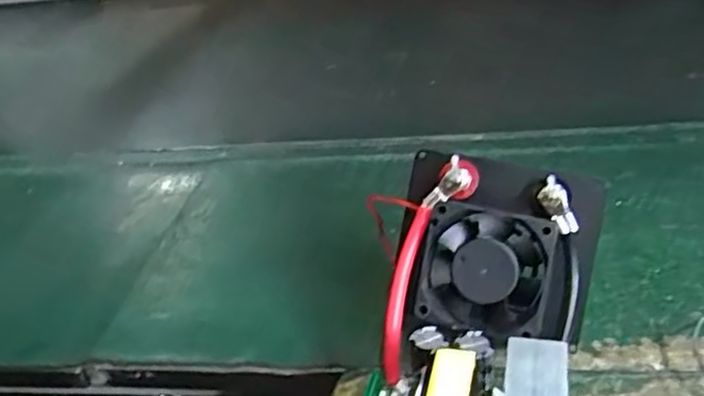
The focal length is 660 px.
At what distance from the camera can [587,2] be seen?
1.315 meters

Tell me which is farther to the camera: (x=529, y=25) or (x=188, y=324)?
(x=529, y=25)

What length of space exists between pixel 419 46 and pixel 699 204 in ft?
3.264

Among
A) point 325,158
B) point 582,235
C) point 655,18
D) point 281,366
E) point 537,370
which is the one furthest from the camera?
point 655,18

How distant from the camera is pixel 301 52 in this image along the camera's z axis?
1481 millimetres

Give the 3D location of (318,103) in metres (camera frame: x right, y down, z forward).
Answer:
(-0.077, -0.216, 1.526)

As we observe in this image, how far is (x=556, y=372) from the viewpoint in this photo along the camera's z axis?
25.8 centimetres

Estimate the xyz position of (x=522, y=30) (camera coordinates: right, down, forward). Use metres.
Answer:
(0.357, -0.350, 1.388)

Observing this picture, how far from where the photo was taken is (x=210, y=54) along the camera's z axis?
1475mm

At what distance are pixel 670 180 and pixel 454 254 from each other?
0.789 ft

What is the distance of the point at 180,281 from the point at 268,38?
1.098 meters

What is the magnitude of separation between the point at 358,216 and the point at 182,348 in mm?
161

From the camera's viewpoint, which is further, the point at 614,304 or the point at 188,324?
the point at 188,324

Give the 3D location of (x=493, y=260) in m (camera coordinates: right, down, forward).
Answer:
(0.069, 0.030, 0.321)

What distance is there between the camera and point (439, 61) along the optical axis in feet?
4.530

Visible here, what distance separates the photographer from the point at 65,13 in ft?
5.061

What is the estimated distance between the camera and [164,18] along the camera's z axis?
1.467 m

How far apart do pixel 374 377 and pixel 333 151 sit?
0.959 feet

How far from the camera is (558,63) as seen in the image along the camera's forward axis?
1406 mm

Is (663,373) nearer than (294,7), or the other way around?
(663,373)

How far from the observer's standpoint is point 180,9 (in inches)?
57.06

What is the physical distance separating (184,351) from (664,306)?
10.81 inches

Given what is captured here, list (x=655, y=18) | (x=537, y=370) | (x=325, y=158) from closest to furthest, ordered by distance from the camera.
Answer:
(x=537, y=370), (x=325, y=158), (x=655, y=18)
